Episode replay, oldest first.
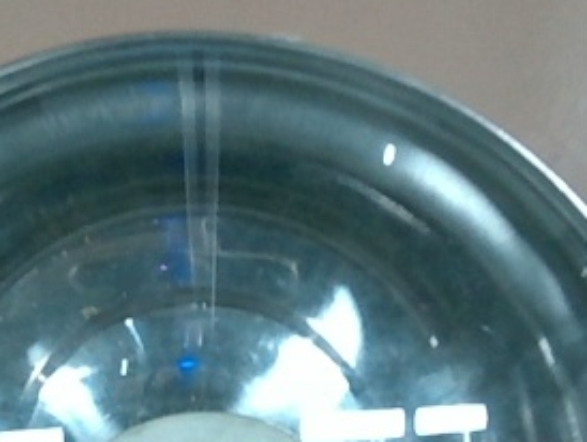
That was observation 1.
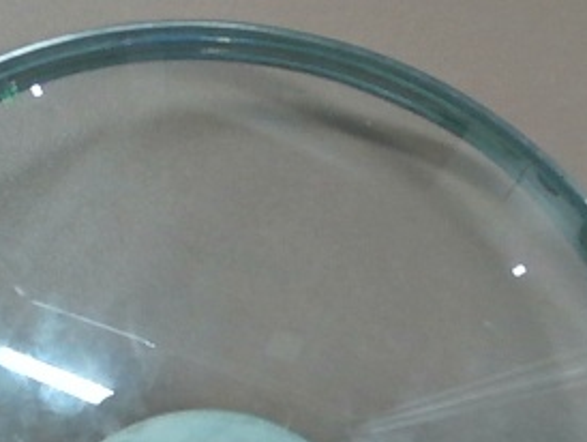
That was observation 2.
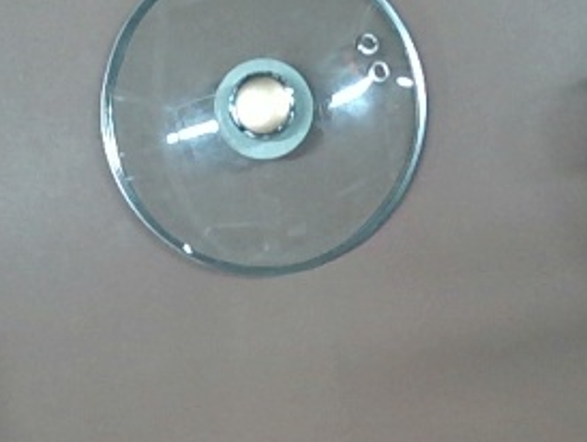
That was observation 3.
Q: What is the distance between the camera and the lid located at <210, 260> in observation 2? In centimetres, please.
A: It's 21.4 centimeters away.
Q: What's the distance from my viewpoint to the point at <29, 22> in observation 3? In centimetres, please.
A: It's about 62.3 centimeters away.
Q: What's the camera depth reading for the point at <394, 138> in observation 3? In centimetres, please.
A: That's 63.3 centimeters.
